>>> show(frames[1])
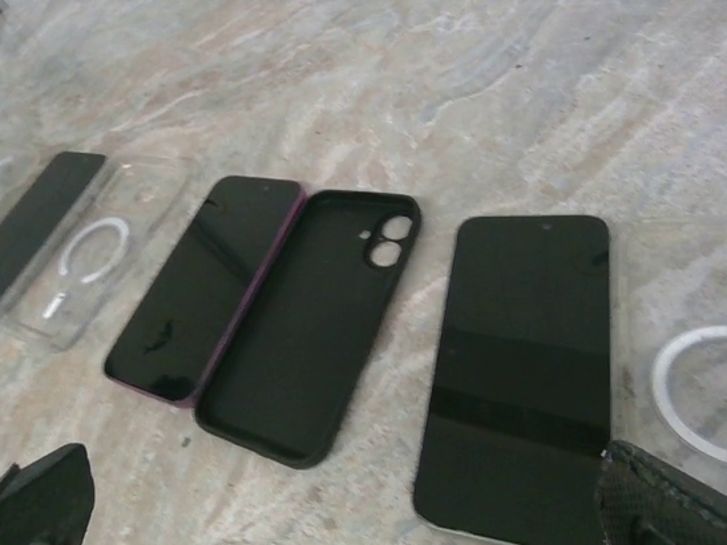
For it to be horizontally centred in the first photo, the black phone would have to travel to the right.
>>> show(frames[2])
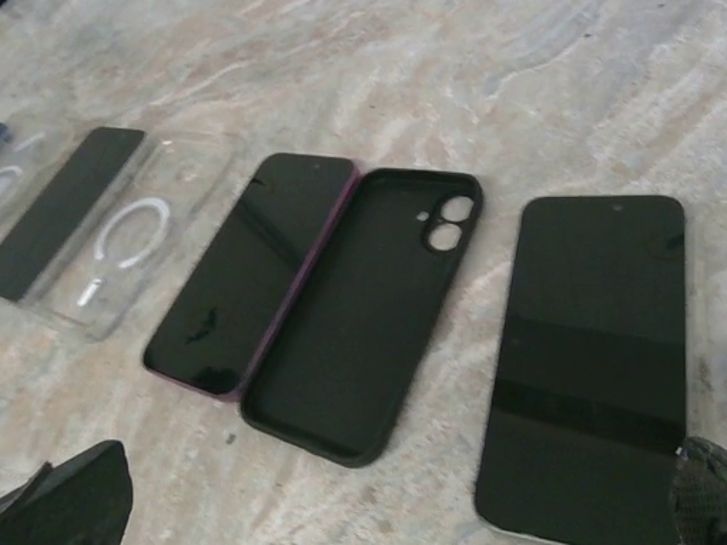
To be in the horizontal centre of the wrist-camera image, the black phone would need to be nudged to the right.
